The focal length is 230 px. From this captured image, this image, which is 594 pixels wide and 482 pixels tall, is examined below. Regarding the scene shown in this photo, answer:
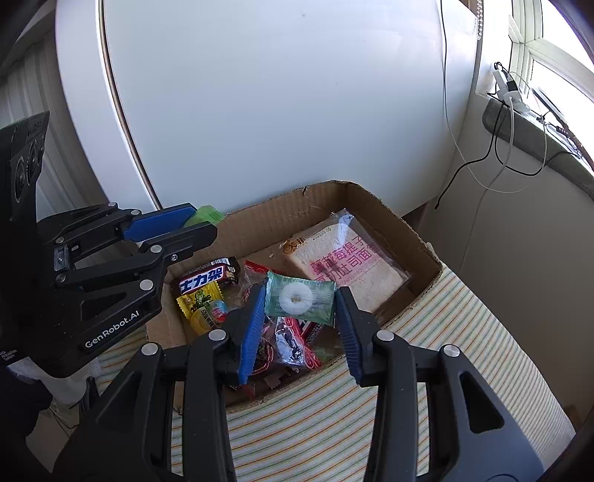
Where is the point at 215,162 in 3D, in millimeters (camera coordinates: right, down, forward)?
(-78, -69, 201)

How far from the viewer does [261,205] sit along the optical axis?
0.25 m

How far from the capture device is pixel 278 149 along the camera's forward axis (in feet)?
0.75

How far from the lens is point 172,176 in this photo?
184mm

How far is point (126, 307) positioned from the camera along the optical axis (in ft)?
0.24

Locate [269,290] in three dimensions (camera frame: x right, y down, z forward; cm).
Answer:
(-1.5, 3.0, 12.1)

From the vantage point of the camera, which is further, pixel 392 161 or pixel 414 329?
pixel 392 161

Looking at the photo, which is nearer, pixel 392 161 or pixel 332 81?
pixel 332 81

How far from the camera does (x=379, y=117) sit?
0.880 feet

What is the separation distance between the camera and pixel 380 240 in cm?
25.5

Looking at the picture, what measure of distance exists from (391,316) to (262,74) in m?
0.26

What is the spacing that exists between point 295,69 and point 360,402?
31.2 centimetres

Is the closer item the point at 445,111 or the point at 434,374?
the point at 434,374

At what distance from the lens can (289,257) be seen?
223 mm

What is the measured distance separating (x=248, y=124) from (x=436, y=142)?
1.271 ft

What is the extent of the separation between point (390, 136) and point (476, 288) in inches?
19.37

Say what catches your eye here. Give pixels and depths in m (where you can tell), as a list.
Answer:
- ring mint packet (301, 296)
- striped cloth (464, 315): 0.202 m

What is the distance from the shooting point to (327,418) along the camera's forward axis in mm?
150
